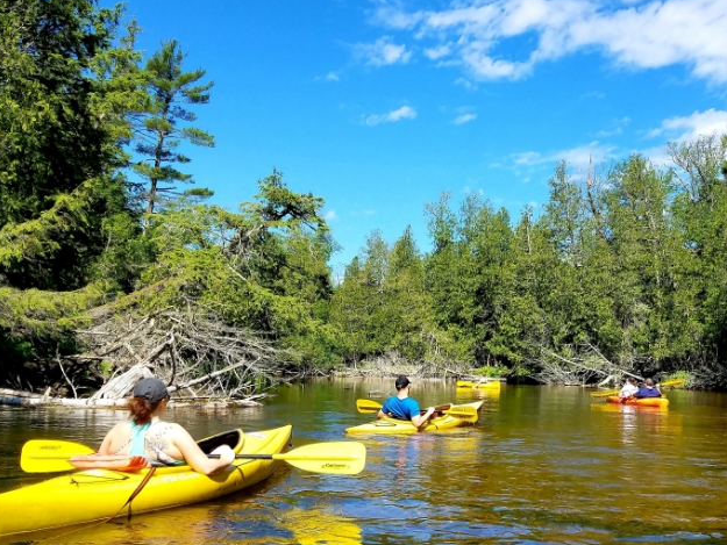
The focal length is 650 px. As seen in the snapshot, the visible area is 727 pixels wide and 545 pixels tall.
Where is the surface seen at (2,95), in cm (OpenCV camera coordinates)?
(-707, -347, 1318)

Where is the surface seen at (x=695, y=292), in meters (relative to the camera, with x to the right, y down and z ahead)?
(15.01, 0.90, 28.81)

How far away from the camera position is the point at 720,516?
18.8 ft

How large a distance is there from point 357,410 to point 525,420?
3.93 meters

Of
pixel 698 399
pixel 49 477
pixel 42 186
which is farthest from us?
pixel 698 399

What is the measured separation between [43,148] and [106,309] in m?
4.25

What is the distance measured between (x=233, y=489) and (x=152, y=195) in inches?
1154

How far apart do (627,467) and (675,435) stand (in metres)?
4.11

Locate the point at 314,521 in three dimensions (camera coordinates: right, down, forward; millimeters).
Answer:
(-414, 2124, 5560)

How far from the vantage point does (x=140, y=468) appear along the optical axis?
559 cm

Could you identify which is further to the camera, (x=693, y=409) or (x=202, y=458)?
(x=693, y=409)

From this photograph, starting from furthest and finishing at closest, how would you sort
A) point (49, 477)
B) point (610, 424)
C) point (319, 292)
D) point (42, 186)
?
point (319, 292), point (42, 186), point (610, 424), point (49, 477)

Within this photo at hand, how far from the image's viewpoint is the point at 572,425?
1303 centimetres

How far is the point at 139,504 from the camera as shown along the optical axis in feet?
17.9

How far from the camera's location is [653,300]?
104 feet

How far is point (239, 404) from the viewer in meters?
15.9

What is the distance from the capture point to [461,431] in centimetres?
1152

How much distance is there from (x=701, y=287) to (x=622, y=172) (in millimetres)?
16160

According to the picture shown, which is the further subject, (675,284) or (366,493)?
(675,284)

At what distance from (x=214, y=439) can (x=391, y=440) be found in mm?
3981

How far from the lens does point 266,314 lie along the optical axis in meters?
19.8

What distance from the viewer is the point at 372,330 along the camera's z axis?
1489 inches

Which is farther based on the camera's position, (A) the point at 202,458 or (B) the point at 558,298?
(B) the point at 558,298
